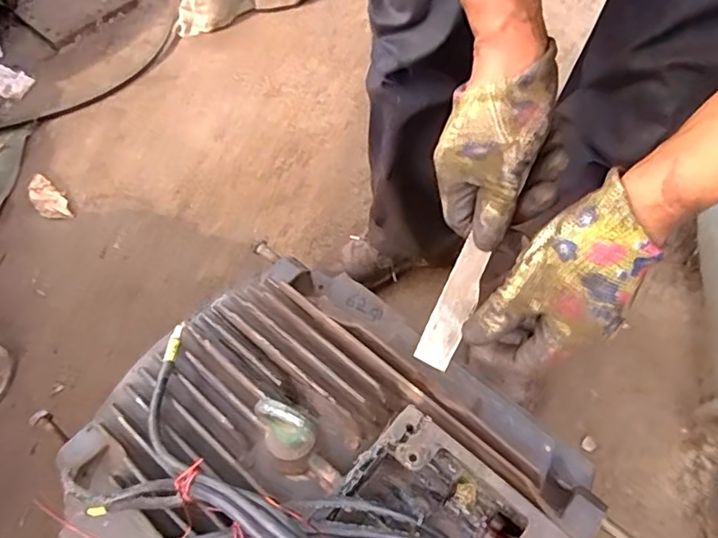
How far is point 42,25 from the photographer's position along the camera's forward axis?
128.6 centimetres

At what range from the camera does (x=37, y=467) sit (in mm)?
820

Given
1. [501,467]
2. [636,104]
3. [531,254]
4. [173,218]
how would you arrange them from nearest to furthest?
[531,254] → [501,467] → [636,104] → [173,218]

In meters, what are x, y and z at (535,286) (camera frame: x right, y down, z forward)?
(0.110, 0.012, 0.348)

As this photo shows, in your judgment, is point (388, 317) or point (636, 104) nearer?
point (636, 104)

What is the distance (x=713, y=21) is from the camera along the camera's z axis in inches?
17.17

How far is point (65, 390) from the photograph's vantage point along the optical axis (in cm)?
85.4

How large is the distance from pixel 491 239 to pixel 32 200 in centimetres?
94.4

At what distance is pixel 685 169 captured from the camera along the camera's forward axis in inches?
12.20

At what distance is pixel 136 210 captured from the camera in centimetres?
105.0

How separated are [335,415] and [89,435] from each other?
0.688 feet

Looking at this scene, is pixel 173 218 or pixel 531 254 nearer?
pixel 531 254

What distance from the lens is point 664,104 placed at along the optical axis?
1.596 feet

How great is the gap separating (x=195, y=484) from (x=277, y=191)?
0.745 meters

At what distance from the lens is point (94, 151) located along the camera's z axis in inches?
44.30

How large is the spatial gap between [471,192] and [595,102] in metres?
0.192

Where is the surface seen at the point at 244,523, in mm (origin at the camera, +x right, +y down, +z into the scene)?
(-74, 167, 359)

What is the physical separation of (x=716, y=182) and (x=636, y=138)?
0.781ft

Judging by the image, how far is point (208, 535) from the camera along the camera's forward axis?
14.50 inches

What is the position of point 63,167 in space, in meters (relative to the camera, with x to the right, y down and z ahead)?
(-0.565, -0.190, 1.106)

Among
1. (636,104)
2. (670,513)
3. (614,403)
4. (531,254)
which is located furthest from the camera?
(614,403)

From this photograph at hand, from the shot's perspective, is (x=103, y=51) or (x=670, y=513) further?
(x=103, y=51)

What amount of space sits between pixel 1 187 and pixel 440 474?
0.997 meters
